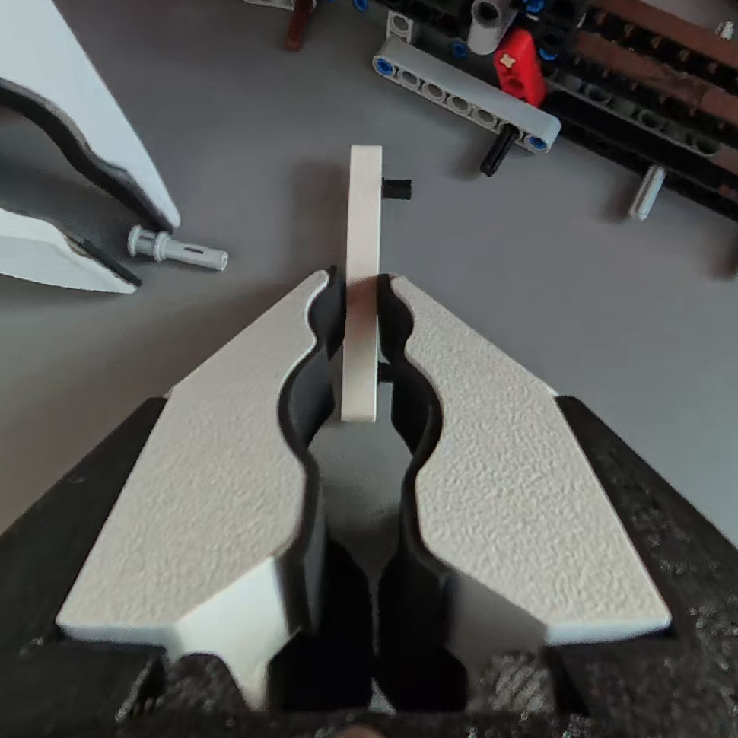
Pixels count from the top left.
more distant: pixel (201, 634) or the white beam at (365, 214): white beam at (365, 214)
the pin at (183, 249) camera depth (cm): 15.3
3D dist pixel (534, 200) to the white beam at (365, 214) (cm): 5.0
depth to pixel (497, 440) (cm): 8.7
shallower of pixel (527, 637) and pixel (612, 378): pixel (527, 637)
pixel (476, 306) depth (cm): 15.8
